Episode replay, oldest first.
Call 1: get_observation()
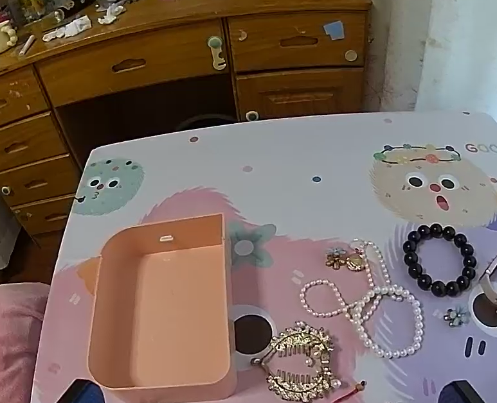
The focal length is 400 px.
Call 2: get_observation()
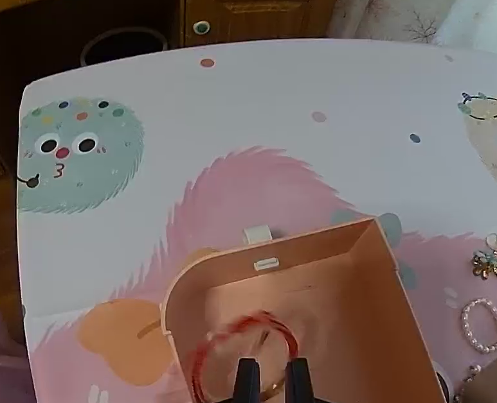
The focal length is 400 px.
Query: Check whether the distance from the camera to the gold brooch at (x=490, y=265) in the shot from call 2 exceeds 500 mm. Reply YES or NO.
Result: NO
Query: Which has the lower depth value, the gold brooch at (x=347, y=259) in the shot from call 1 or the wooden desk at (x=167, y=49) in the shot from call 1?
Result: The gold brooch
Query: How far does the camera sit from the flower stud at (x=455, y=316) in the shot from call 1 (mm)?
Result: Approx. 332 mm
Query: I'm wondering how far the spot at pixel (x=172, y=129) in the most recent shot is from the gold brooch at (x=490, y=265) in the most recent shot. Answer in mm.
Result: Approx. 273 mm
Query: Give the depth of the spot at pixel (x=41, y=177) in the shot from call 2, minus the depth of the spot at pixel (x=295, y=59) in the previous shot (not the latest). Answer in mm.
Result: -665 mm
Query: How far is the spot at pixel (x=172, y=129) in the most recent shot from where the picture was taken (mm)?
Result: Approx. 304 mm
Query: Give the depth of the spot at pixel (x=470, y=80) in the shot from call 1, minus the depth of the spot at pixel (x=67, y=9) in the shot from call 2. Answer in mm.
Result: -92 mm
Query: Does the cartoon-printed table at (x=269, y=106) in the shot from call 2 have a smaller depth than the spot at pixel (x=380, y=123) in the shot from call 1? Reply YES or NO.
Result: YES
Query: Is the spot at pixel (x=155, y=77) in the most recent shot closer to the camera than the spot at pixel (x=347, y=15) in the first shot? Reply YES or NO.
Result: YES
